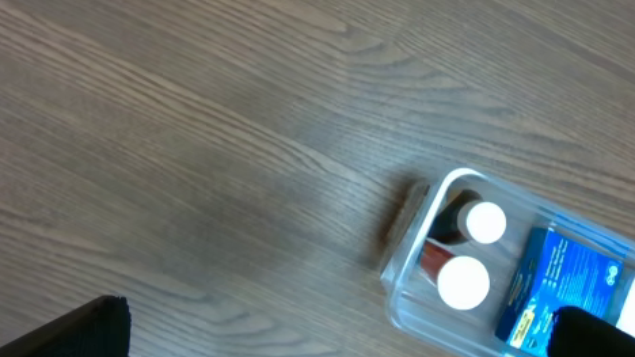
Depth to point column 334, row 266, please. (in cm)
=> 41.6 cm
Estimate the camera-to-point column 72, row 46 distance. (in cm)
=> 40.0 cm
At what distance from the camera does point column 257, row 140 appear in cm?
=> 41.1 cm
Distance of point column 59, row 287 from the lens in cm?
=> 40.2 cm
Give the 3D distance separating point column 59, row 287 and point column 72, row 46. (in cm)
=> 21.4 cm
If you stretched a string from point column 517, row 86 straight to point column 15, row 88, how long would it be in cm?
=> 46.7 cm
